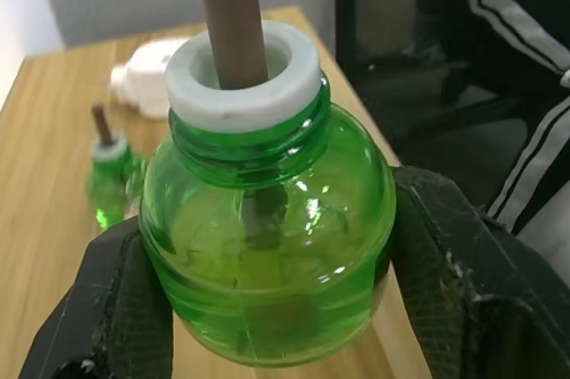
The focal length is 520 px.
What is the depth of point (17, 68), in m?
0.523
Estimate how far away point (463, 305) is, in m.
0.064
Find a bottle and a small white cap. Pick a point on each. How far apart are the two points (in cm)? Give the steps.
Bottle: at (265, 217), depth ≈ 7.6 cm
Small white cap: at (212, 109), depth ≈ 6.8 cm
Offset in the image plane ≈ 1.7 cm
Depth offset = 7.6 - 6.8 = 0.8 cm
Distance = √(offset in the image plane² + depth offset²) = √(1.7² + 0.8²) = 1.9 cm
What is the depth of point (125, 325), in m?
0.071
